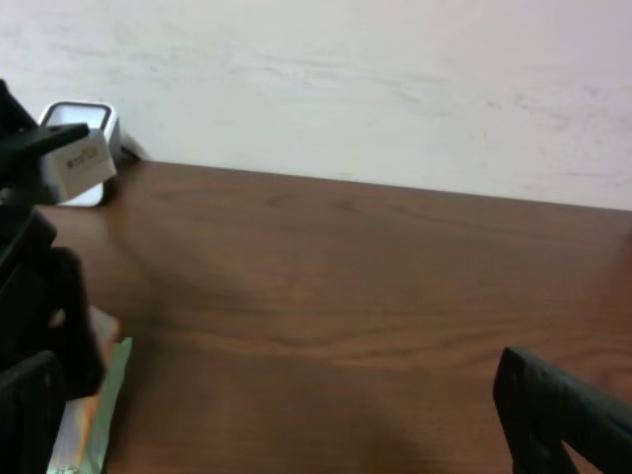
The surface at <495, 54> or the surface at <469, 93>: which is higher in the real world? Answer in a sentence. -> It's the surface at <495, 54>.
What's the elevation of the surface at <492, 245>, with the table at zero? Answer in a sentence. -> Its height is 0 mm.
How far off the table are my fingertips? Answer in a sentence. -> I'd estimate 162 mm.
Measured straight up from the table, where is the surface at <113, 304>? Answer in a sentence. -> Its height is 0 mm.
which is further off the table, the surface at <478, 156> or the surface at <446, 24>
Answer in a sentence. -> It's the surface at <446, 24>.
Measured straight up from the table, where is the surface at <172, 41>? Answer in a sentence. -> It's 160 mm up.
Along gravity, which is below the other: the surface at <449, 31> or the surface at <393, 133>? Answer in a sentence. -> It's the surface at <393, 133>.
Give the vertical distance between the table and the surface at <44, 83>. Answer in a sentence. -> It's 93 mm up.
